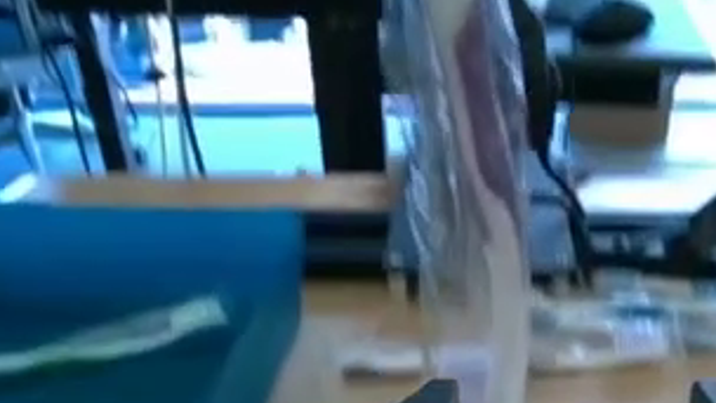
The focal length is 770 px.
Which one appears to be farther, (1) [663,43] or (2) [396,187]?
(1) [663,43]

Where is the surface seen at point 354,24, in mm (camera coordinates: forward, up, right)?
(848, 186, 0)

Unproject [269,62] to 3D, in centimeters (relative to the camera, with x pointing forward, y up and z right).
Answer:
(306.3, 51.7, -31.6)

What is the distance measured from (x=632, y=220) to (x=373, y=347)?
0.716 ft

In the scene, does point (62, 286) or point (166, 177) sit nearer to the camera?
point (62, 286)

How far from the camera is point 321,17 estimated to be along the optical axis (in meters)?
0.85

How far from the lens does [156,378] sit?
1.447 ft

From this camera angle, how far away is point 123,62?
7.420ft

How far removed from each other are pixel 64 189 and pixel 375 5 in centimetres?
35.4

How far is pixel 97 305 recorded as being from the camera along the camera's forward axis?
1.674ft

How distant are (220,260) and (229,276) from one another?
1.1 cm

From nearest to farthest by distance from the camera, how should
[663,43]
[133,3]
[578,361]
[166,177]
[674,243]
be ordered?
[578,361] → [674,243] → [166,177] → [663,43] → [133,3]

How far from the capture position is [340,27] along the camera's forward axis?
0.85 meters

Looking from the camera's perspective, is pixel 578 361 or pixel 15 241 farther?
pixel 15 241

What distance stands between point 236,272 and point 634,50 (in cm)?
52.7

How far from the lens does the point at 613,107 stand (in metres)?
0.84

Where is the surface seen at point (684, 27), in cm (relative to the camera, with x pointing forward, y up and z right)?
(85.8, 20.5, 37.8)

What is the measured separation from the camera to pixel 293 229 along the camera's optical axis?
0.47 meters

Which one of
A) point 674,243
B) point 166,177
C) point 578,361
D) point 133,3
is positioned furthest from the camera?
point 133,3

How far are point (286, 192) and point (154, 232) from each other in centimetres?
18.2

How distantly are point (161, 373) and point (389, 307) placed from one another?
141 millimetres

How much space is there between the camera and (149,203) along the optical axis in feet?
2.17

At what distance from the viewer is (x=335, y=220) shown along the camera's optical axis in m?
0.57
